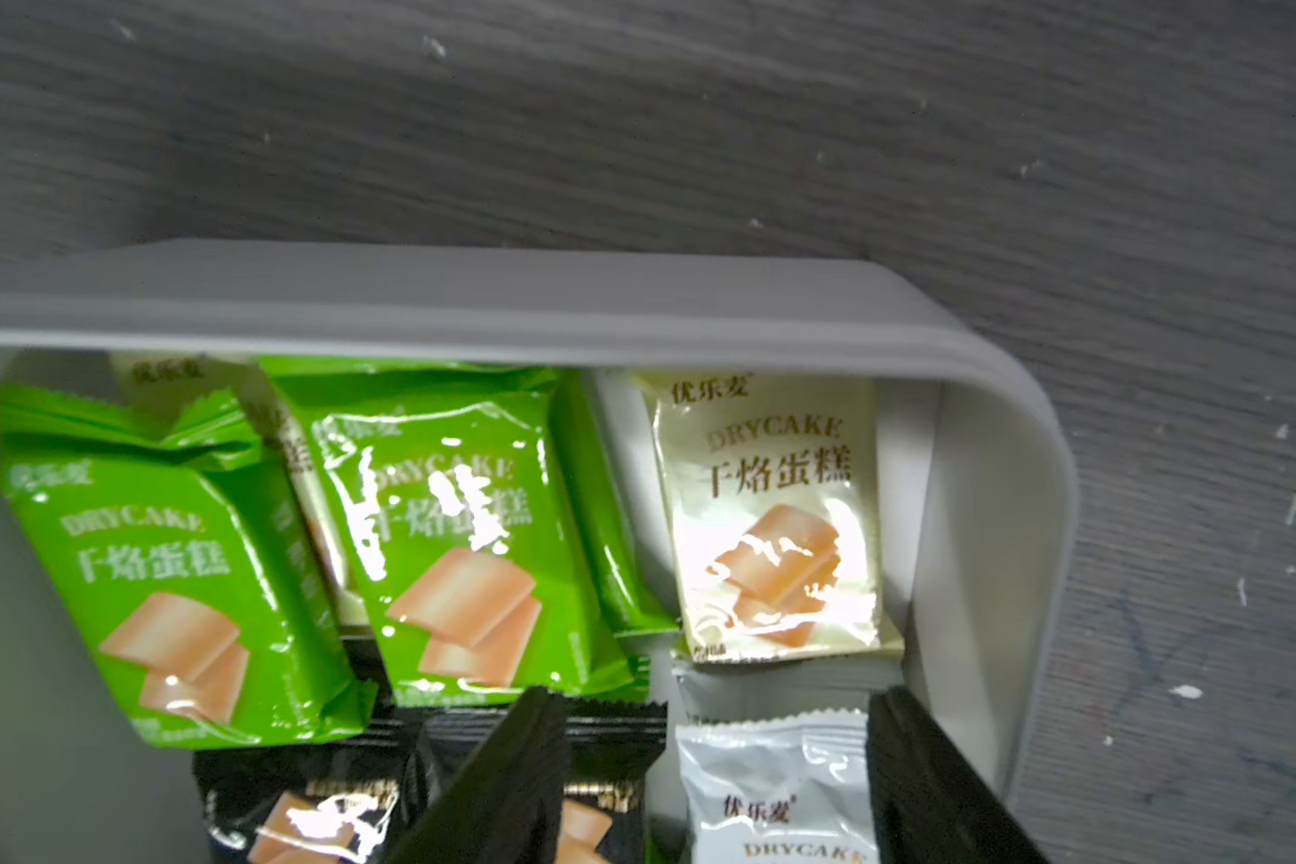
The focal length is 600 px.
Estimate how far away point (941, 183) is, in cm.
11.8
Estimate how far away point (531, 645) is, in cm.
11.5
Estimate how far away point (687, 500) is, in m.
0.114
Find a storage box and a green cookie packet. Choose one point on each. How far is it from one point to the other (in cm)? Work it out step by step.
Storage box: at (50, 811), depth ≈ 11.3 cm
Green cookie packet: at (163, 526), depth ≈ 10.7 cm
Difference across the image ≈ 6.0 cm
Depth difference = 11.3 - 10.7 = 0.6 cm
Straight-line distance = √(difference across the image² + depth difference²) = √(6.0² + 0.6²) = 6.0 cm
